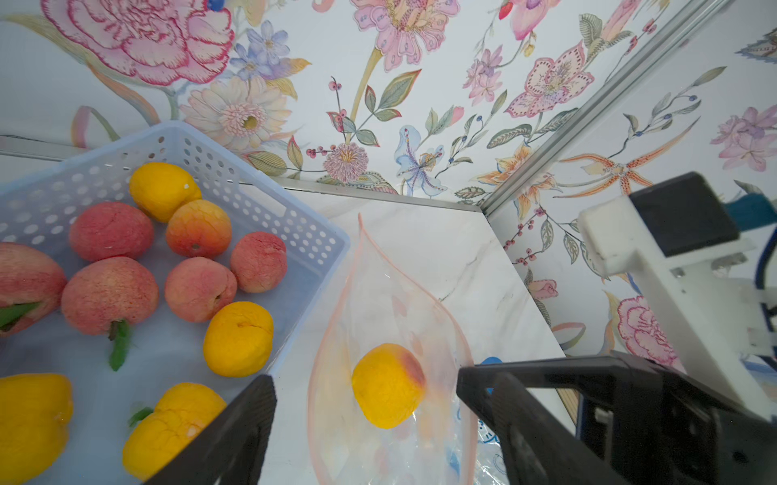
Where does the yellow fruit at [238, 336] sit, left or right, with respect to the gripper? Use a full sentence.

Measured against the claw, the yellow fruit at [238, 336] lies left.

Where does the red peach at [200, 285] sit, left or right, with respect to the gripper? Use a full sentence.

Measured against the claw, the red peach at [200, 285] lies left.

Where does the fruit basket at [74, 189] sit, left or right, with respect to the gripper? Use a full sentence.

Measured against the claw, the fruit basket lies left.

Teleop check: in the wrist view, should I jog up or down to line up with the fruit basket, and how far? A rough figure will do. Use a full sentence.

To bring the jaws onto the fruit basket vertically in the wrist view, the gripper should travel 10 millimeters up.

In the direction the fingers point, how far is the red peach at [200, 285] ahead of the jaws? A rough figure will do. Use a full sentence.

The forward distance from the fingertips along the gripper's axis to the red peach at [200, 285] is 149 millimeters.

How much approach distance remains between the fingertips and the fruit basket? A rough figure will do. Use a full sentence.

The axial distance from the jaws to the fruit basket is 184 millimeters.

What's the along-axis gap between the gripper tips and the yellow fruit at [238, 336]? A rough figure will do. Use a full sentence.

Depth-wise, along the approach, the yellow fruit at [238, 336] lies in front of the fingers by 122 millimeters.

